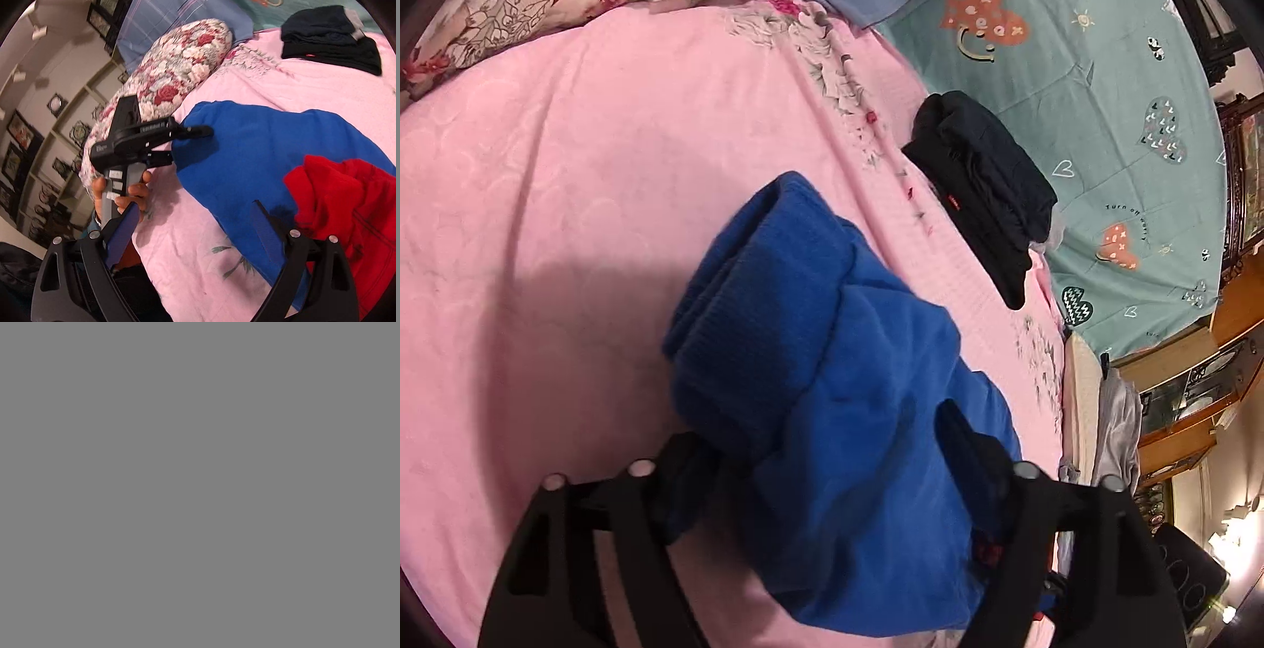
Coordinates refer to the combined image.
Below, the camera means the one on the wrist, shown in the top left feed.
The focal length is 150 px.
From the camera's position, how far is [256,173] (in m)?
0.157

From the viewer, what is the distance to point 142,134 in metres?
0.155

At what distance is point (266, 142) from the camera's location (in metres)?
0.166

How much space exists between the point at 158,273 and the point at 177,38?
756 mm

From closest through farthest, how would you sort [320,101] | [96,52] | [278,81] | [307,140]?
[307,140]
[320,101]
[278,81]
[96,52]

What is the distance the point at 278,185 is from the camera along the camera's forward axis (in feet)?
0.454

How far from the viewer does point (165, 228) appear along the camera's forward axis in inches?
7.76

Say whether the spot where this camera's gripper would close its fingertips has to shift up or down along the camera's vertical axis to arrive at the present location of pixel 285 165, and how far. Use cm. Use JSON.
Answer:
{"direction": "up", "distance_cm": 3.2}

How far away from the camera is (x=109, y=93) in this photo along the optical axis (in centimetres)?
184.5

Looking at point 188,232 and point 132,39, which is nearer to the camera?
point 188,232

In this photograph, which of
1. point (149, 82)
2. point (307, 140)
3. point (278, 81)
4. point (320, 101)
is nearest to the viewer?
point (307, 140)

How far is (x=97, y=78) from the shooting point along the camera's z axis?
1.624 meters

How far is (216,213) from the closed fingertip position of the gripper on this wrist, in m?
0.040

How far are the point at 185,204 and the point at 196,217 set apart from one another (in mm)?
32

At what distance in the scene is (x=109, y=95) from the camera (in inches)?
72.72

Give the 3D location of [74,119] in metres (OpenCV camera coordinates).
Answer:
(-1.754, -0.609, 1.630)

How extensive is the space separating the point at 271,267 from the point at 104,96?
246.0cm

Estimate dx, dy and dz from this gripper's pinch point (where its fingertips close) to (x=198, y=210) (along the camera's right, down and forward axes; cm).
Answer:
(0.1, 2.8, 6.5)

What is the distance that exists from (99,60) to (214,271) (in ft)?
8.262

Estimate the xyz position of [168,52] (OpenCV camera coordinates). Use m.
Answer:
(-0.113, -0.441, 0.496)

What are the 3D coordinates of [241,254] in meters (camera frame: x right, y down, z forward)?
(0.045, 0.093, 0.127)

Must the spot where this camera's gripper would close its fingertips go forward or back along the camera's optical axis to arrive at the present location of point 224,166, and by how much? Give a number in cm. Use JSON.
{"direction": "forward", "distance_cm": 5.4}

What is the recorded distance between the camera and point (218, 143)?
0.200 metres

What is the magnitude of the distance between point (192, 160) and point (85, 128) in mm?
2241

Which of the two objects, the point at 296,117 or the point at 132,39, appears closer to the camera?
the point at 296,117

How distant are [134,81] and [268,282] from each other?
2.440 ft

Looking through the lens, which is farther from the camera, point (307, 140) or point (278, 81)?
point (278, 81)
